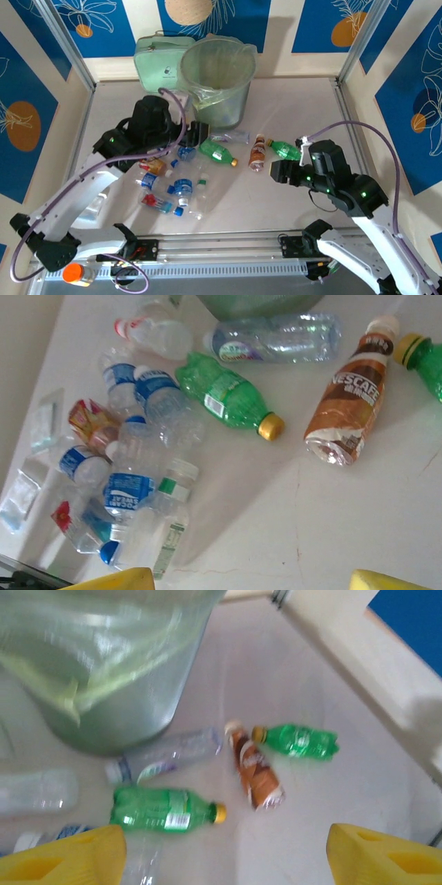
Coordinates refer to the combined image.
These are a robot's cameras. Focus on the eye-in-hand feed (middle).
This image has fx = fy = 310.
Laterally, the brown Nescafe bottle at [346, 412] lies away from the gripper tips by 0.09 meters to the right.
Along the tool axis, the green bottle at [225, 396] sits beyond the tool tip by 0.29 meters.
From the lens, the brown Nescafe bottle at [346, 412] is about 0.28 meters away.
In this image, the green bottle at [225, 396] sits on the gripper's left.
